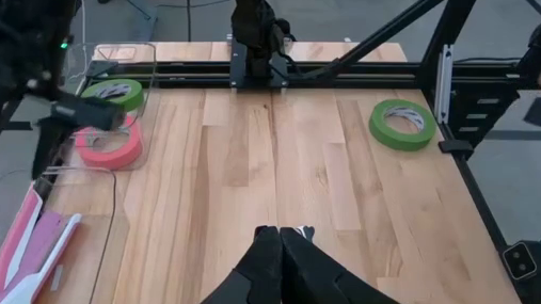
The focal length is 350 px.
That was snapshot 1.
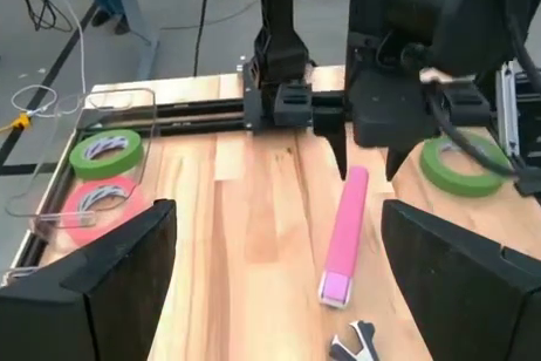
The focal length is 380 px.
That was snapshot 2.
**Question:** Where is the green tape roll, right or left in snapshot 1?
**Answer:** right

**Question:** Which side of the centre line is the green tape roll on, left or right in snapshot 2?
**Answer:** left

